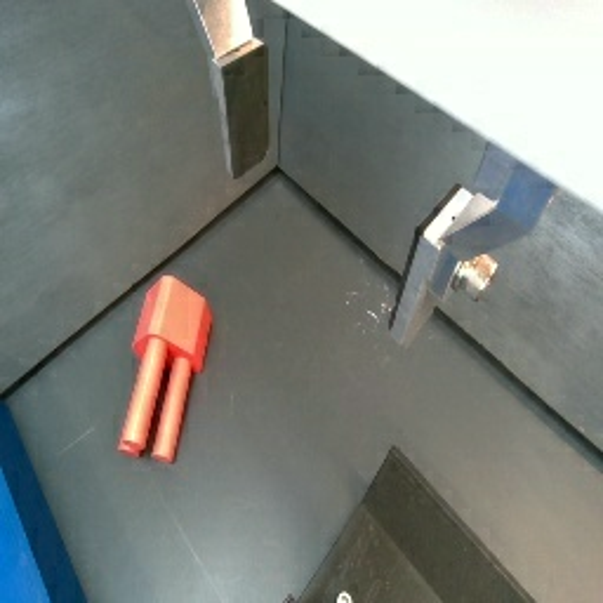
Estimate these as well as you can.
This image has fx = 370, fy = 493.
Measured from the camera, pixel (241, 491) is 0.27 m away.
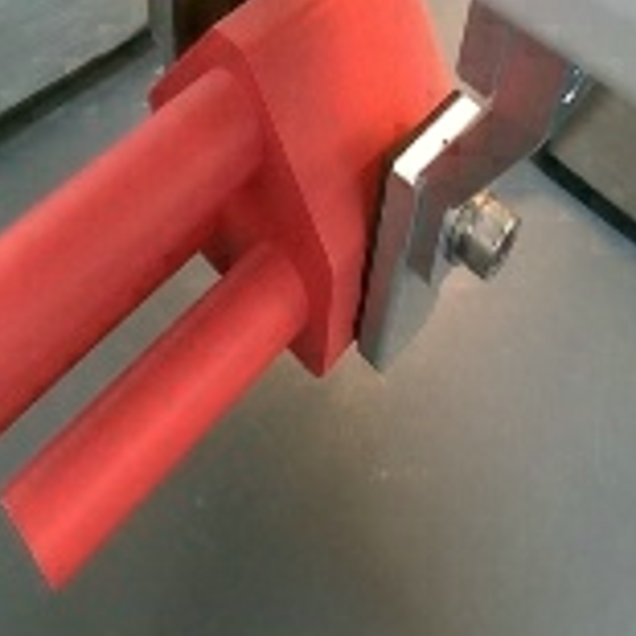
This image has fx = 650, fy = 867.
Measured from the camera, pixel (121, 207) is 0.10 m away.
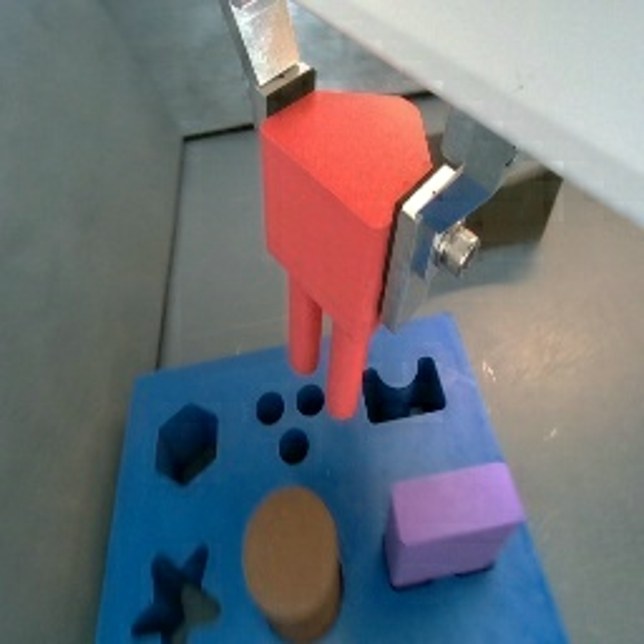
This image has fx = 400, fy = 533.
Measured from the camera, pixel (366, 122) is 0.13 m away.
